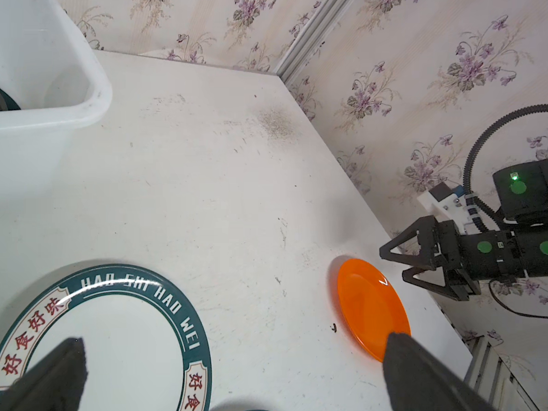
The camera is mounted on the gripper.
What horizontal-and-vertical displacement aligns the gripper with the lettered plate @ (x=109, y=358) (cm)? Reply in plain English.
Slide 11.4 cm to the left and 17.1 cm down.

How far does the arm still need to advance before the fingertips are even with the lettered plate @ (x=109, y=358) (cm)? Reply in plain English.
Looks like 11.4 cm.

